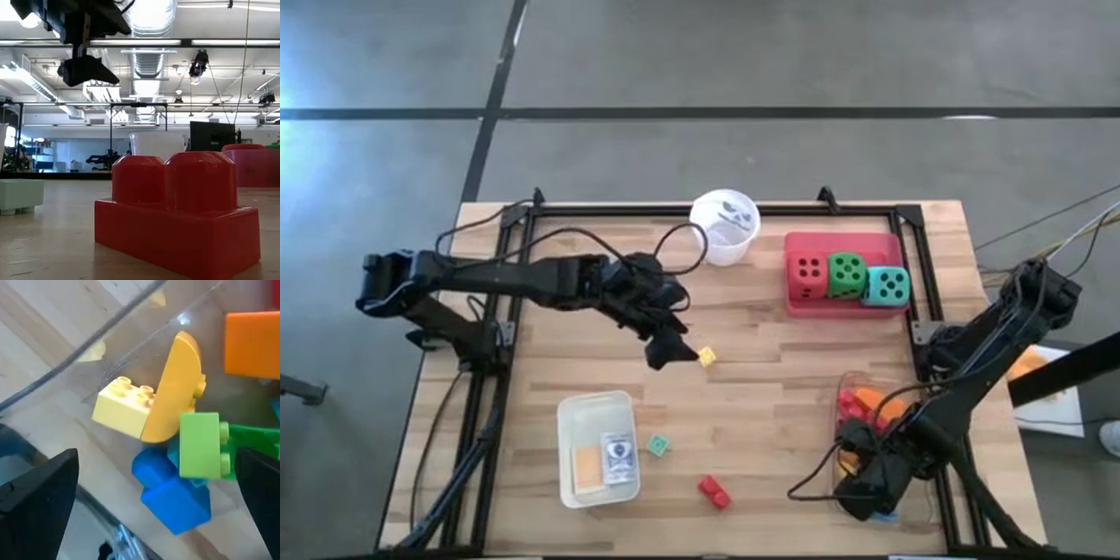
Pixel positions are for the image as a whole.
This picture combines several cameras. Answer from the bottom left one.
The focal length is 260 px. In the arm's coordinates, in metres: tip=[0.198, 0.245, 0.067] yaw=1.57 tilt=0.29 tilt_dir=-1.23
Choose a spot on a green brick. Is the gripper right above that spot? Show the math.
Green brick: pixel (201, 445)
Going straight down, the gripper lands at: (176, 422)
Gap right in the picture ~ 0.014 m
Gap up in the picture ~ -0.001 m
Picture right, in the arm's axes = (cos(yaw), sin(yaw)) = (cos(1.57), sin(1.57)) = (0.001, 1.000)
Picture up, in the arm's axes = (-sin(yaw), cos(yaw)) = (-1.000, 0.001)
Move = gap right * picture right + gap up * picture up = 0.014 * (0.001, 1.000) + (-0.001) * (-1.000, 0.001) = (0.001, 0.014) m
Goal = tip + move = (0.198, 0.245) + (0.001, 0.014) = (0.199, 0.259) m
Distance to move = sqrt(0.001**2 + 0.014**2) = 0.014 m
Lined up (within 0.02 m)? 0.014 < 0.02, so yes
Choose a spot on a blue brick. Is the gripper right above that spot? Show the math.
Blue brick: pixel (172, 489)
Going straight down, the gripper lands at: (176, 422)
Gap right in the picture ~ 0.000 m
Gap up in the picture ~ -0.049 m
Picture right, in the arm's axes = (cos(yaw), sin(yaw)) = (cos(1.57), sin(1.57)) = (0.001, 1.000)
Picture up, in the arm's axes = (-sin(yaw), cos(yaw)) = (-1.000, 0.001)
Move = gap right * picture right + gap up * picture up = 0.000 * (0.001, 1.000) + (-0.049) * (-1.000, 0.001) = (0.049, 0.000) m
Goal = tip + move = (0.198, 0.245) + (0.049, 0.000) = (0.247, 0.245) m
Distance to move = sqrt(0.049**2 + 0.000**2) = 0.049 m
Lined up (within 0.02 m)? 0.049 >= 0.02, so no
